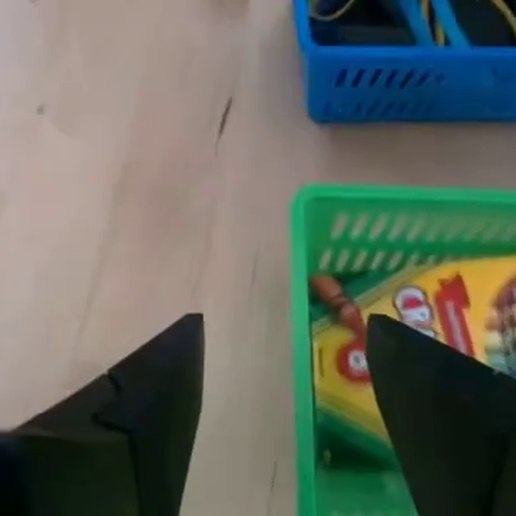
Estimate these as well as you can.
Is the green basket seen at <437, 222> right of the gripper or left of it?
Right.

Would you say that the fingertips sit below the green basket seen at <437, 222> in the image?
Yes.

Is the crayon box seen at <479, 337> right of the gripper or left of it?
Right.

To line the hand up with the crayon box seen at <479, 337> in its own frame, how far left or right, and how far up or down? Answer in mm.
68 mm to the right and 26 mm down.

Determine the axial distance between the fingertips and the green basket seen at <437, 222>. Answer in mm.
~52 mm.

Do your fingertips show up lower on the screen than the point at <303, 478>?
No.

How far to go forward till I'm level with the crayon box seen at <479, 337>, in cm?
~4.3 cm.

